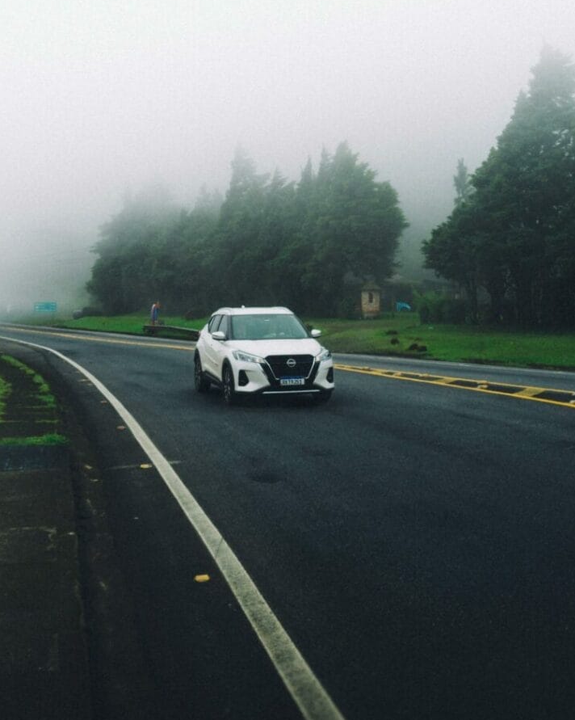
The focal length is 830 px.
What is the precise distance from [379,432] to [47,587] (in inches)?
260

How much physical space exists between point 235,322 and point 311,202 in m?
65.9

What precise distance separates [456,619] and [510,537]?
164 cm

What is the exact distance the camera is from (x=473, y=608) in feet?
15.0

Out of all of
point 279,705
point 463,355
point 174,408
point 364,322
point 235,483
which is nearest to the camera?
point 279,705

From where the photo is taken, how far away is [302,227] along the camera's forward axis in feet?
254

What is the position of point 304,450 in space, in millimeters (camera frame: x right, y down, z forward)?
(200, 1045, 9626)

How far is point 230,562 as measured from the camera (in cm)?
539

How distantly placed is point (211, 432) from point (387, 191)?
63664mm

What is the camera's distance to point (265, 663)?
3860 millimetres

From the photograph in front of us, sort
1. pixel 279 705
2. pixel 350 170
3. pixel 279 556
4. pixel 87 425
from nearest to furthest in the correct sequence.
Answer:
pixel 279 705 < pixel 279 556 < pixel 87 425 < pixel 350 170

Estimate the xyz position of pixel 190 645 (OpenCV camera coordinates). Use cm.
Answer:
(-47, 139, 407)

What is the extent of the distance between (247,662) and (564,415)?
31.0 ft

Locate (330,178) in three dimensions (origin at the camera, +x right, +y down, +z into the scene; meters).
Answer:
(4.08, -17.08, 78.35)

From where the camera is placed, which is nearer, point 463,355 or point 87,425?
point 87,425

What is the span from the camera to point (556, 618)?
4416 millimetres

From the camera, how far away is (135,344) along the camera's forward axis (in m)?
36.3

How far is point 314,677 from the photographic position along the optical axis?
3.72m

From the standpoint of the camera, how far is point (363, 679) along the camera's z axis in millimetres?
3715

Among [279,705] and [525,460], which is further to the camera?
[525,460]

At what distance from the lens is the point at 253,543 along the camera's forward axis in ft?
19.2

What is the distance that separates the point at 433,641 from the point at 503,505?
2.90 m

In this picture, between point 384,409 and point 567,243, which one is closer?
point 384,409
